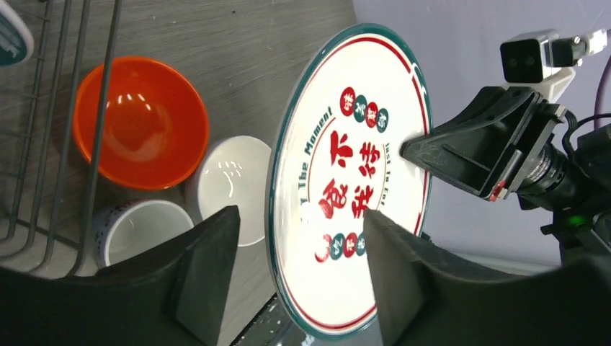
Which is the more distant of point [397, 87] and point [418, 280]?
Point [397, 87].
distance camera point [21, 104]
Approx. 9in.
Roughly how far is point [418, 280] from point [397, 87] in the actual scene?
Approx. 7in.
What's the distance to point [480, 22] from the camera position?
Approx. 22in.
